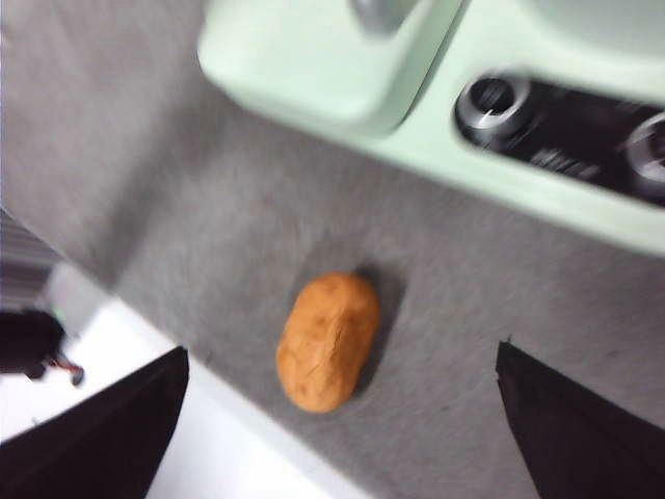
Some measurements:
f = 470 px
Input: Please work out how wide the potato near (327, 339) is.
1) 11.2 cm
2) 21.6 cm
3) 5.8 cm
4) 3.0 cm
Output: 3)
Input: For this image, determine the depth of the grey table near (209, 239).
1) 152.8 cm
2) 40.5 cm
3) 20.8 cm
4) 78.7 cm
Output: 2)
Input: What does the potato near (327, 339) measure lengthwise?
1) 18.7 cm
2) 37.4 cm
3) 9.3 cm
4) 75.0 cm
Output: 3)
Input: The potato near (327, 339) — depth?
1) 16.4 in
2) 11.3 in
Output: 2)
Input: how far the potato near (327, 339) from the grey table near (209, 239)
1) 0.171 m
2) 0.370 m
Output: 1)
